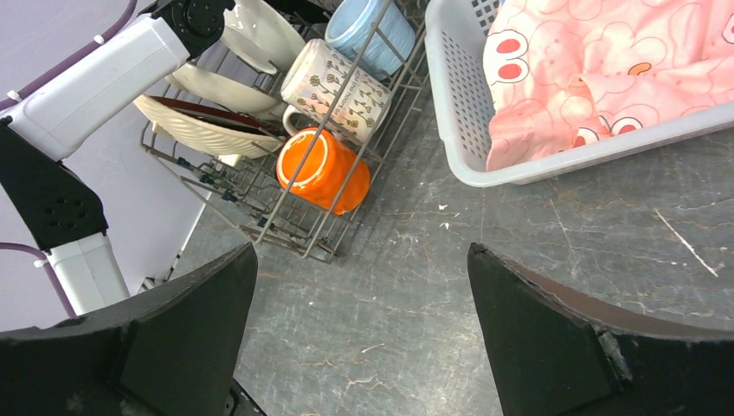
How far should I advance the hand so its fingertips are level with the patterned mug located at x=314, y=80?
306mm
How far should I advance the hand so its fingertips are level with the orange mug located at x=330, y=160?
225mm
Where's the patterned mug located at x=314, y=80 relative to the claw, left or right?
Left
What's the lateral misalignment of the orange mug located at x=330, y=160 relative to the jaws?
Left by 38mm
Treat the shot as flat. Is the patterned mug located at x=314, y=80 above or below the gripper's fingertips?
Above
